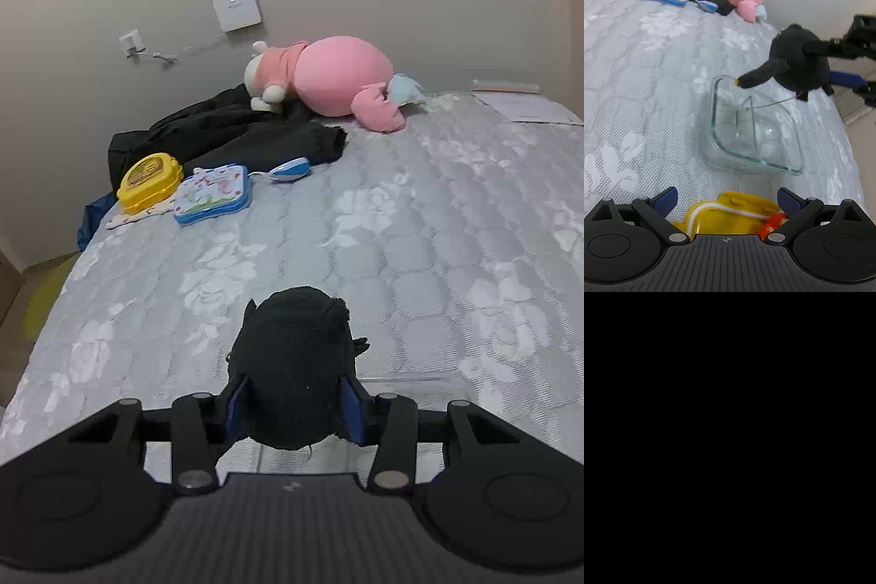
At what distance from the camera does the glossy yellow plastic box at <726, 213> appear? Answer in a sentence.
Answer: The camera sees the glossy yellow plastic box at <726, 213> at a depth of 21.3 centimetres.
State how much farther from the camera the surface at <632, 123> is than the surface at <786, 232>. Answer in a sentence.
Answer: With the surface at <786, 232> set to zero depth, the surface at <632, 123> sits at 12.4 centimetres.
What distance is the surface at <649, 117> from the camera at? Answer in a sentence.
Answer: The surface at <649, 117> lies at roughly 20.6 centimetres from the camera.
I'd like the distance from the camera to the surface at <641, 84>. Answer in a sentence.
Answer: From the viewpoint of this photo, the surface at <641, 84> is 21.6 centimetres away.
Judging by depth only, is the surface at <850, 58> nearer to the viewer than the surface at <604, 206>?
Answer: No.
